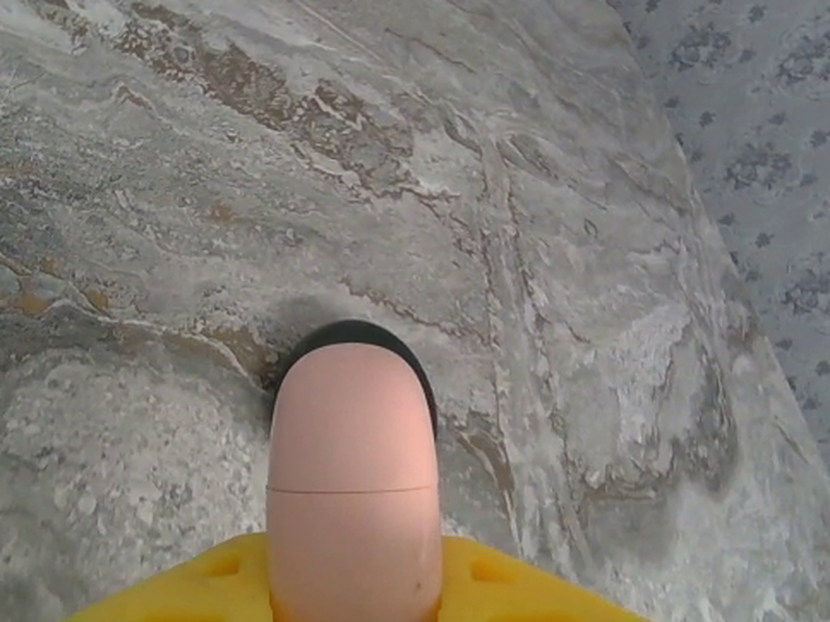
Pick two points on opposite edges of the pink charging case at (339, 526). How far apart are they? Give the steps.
Real span ≈ 1.9 cm
Edge pixels: (266, 526), (441, 526)
Span in pixels = 441 - 266 = 175 px
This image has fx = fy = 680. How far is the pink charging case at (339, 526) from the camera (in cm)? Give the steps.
Distance from the camera = focal length × real span / span in pixels = 680 × 1.9 / 175 = 7.4 cm
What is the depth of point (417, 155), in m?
0.271
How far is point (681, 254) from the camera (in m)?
0.445
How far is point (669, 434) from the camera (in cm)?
33.5
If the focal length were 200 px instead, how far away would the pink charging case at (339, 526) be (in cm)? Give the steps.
Distance from the camera = focal length × real span / span in pixels = 200 × 1.9 / 175 = 2.2 cm
